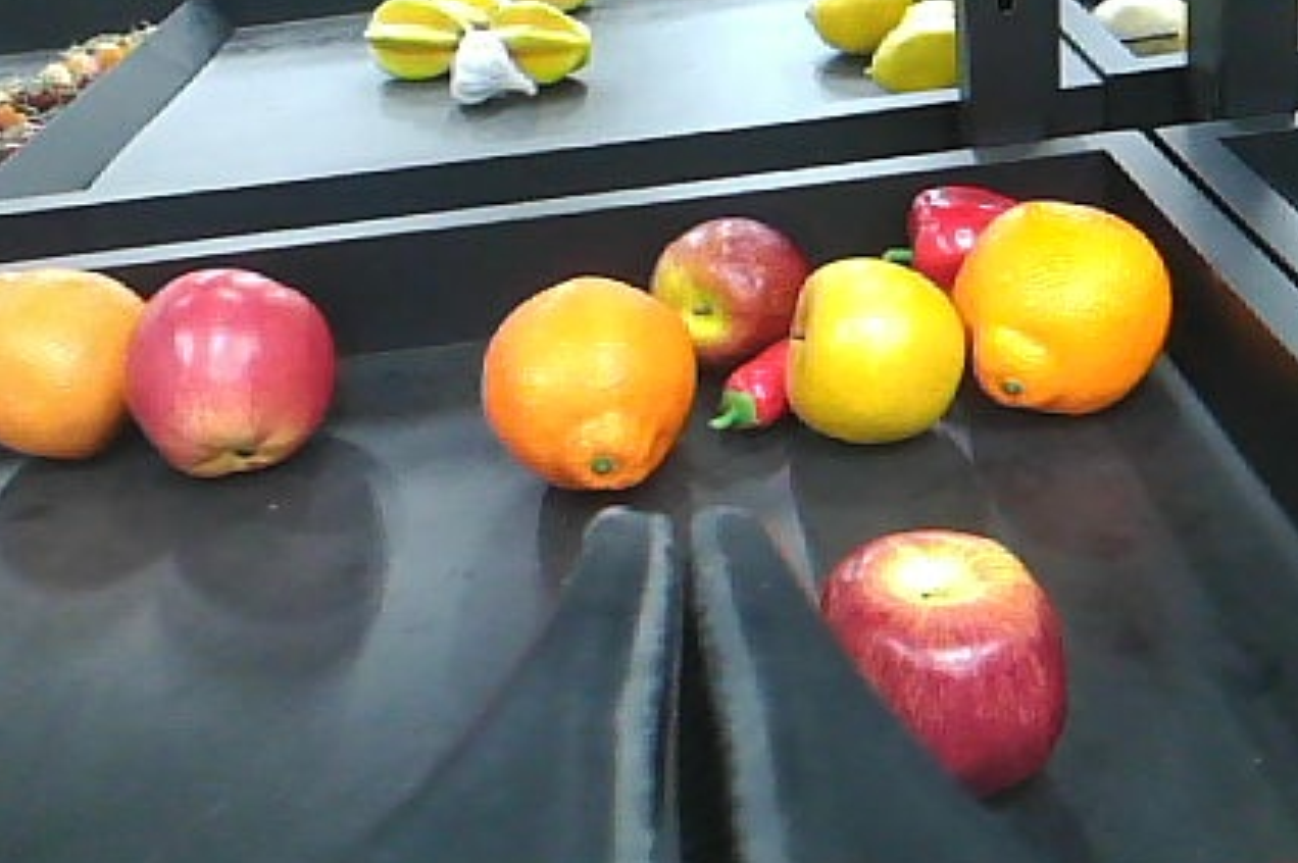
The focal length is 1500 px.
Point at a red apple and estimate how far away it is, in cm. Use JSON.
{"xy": [938, 613], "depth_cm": 44.9}
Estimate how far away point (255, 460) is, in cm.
71.2
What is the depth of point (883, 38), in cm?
120.0
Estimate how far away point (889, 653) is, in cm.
44.5
